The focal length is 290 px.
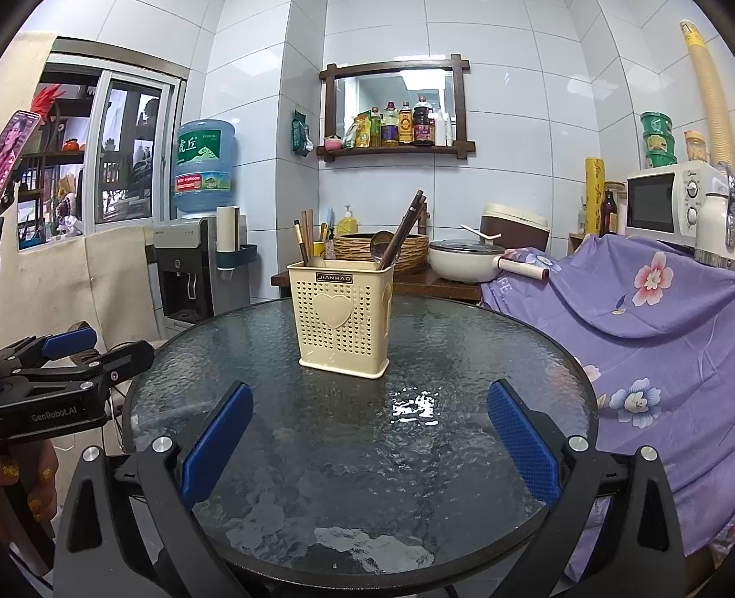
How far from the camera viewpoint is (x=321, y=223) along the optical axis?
1511 mm

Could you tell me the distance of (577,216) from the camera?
44.68 inches

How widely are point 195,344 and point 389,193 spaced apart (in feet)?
3.771

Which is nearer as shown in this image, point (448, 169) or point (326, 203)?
point (448, 169)

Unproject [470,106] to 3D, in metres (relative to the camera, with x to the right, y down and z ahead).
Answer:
(0.500, -0.934, 1.145)

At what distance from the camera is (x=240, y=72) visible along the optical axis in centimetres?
98.9

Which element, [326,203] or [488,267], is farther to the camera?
[326,203]

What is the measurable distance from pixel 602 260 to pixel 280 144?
4.360 ft

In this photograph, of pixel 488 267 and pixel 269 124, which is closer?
pixel 488 267

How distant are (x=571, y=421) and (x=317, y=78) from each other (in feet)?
5.654

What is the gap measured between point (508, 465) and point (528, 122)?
4.849ft

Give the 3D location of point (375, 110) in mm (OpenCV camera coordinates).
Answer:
(37, -909, 1208)

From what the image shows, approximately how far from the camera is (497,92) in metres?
1.080

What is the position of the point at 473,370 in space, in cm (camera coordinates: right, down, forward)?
(16.4, 11.2, 42.7)

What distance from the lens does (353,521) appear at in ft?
0.616

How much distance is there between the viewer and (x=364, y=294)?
377 millimetres

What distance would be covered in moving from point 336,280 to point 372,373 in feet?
0.464

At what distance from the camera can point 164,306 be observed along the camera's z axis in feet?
3.514

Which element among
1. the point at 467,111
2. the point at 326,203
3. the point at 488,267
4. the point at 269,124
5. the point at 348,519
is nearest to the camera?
the point at 348,519

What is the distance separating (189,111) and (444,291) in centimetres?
145.2

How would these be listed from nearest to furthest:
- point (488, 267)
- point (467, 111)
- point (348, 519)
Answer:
point (348, 519) → point (488, 267) → point (467, 111)

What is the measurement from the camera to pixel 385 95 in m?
1.244

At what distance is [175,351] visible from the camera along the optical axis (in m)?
0.468
